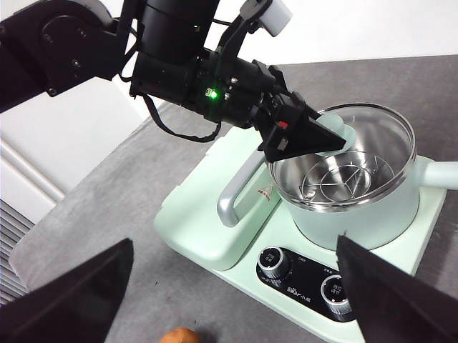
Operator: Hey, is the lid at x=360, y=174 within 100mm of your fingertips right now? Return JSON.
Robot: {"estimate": false}
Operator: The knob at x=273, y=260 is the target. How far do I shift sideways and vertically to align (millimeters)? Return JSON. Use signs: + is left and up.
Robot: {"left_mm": -45, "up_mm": -166}
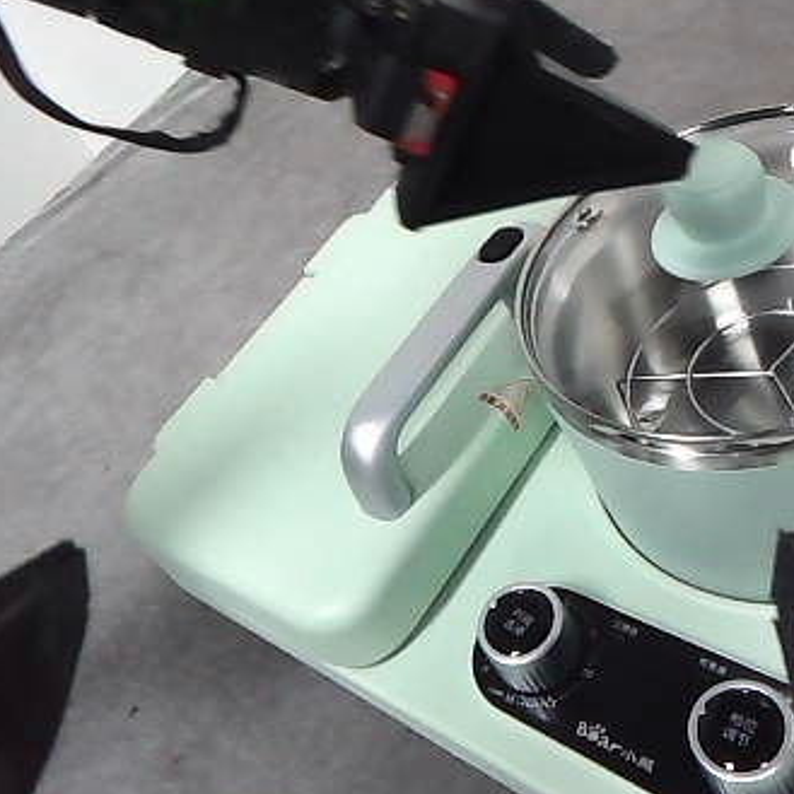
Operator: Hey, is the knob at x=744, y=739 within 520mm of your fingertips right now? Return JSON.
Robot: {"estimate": true}
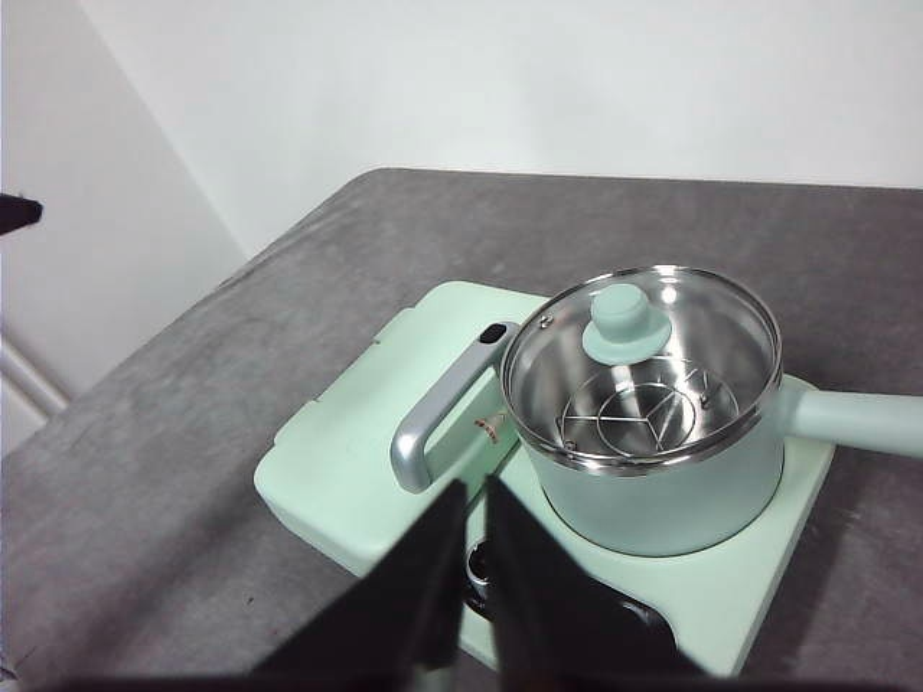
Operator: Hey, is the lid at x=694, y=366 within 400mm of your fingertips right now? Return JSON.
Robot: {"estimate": true}
